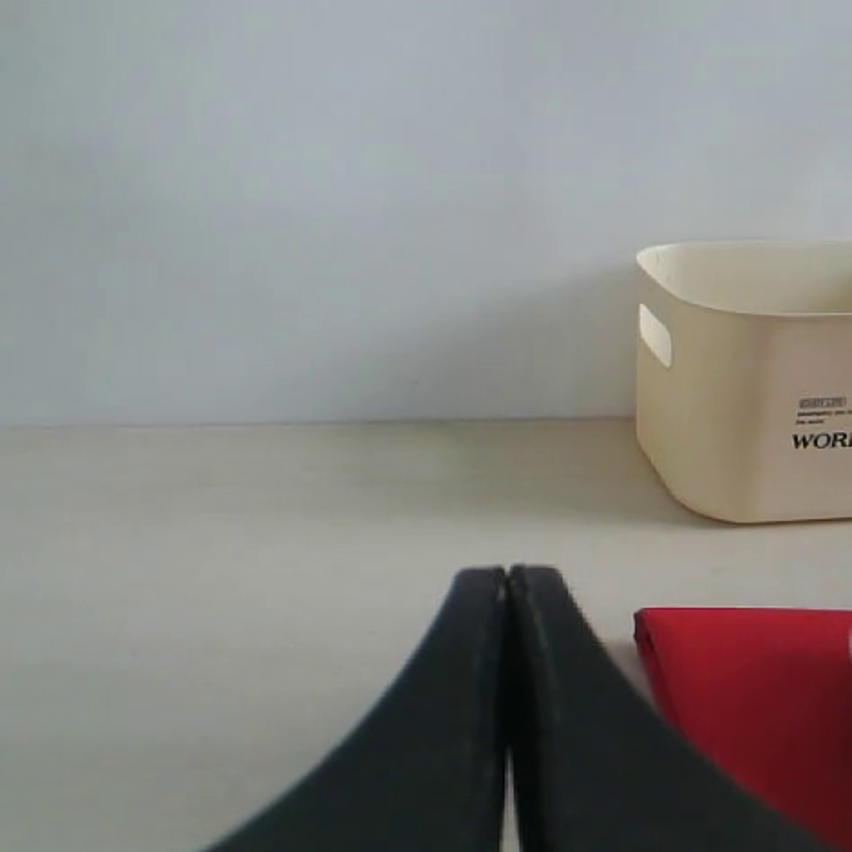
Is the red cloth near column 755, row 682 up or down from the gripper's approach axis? down
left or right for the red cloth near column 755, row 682 right
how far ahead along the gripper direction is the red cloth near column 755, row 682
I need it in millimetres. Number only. 244
